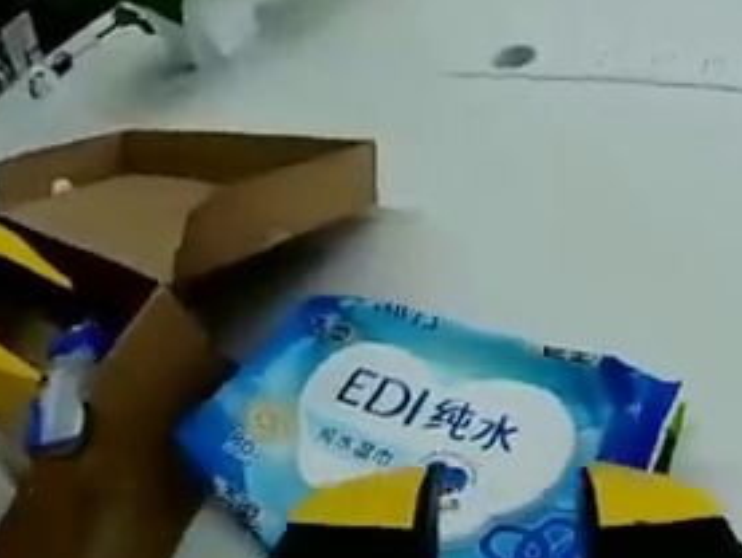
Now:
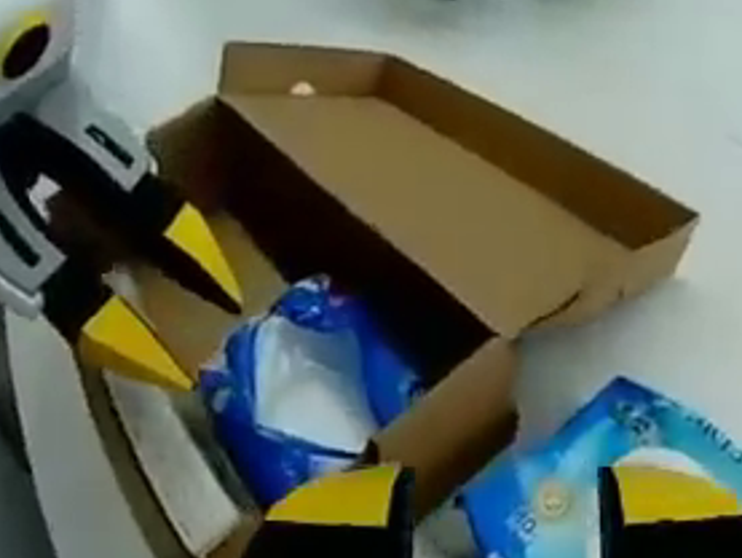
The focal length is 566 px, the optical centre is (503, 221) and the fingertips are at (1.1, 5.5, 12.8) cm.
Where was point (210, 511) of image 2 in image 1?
[2, 496]
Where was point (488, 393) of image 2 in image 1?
[174, 343]
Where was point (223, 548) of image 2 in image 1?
[8, 522]
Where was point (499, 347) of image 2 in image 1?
[166, 297]
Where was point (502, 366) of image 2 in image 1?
[178, 316]
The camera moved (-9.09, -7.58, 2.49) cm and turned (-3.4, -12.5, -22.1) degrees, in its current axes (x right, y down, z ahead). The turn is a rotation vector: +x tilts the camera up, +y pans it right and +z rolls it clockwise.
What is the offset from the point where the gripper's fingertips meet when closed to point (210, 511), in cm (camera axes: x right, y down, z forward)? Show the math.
Match in image 1: (2, 496)
Lens distortion: too large to triangulate
Depth by eye ≈ 17.6 cm
Right of the camera ≈ -11.3 cm
Down from the camera ≈ 11.2 cm
Offset = (right, down, depth) - fingertips = (-11.3, 11.2, 17.6) - (1.1, 5.5, 12.8) = (-12.4, 5.7, 4.8) cm
Between the fingers? no
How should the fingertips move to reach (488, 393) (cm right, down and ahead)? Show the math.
Match in image 1: (174, 343)
Lens distortion: large, but it mostly cancels out here
With the camera's turn undone = (174, 343) rotated by (3.4, 12.5, 22.1) degrees = (309, 202)
Disparity in y = 202 - 393 = -191 px
Pixels from centre = 202 - 221 = -19 px
Depth = (focal length · move down - pixels from centre · move ahead) / disparity = (566 · (-7.58) - (-19) · 2.49) / (-191) = (-4290.28 - (-47.31)) / (-191) = -4242.97 / (-191) = 22.2 cm
Right of the camera ≈ -0.6 cm
Down from the camera ≈ 6.9 cm
Offset = (right, down, depth) - fingertips = (-0.6, 6.9, 22.2) - (1.1, 5.5, 12.8) = (-1.7, 1.4, 9.4) cm
Between the fingers? no
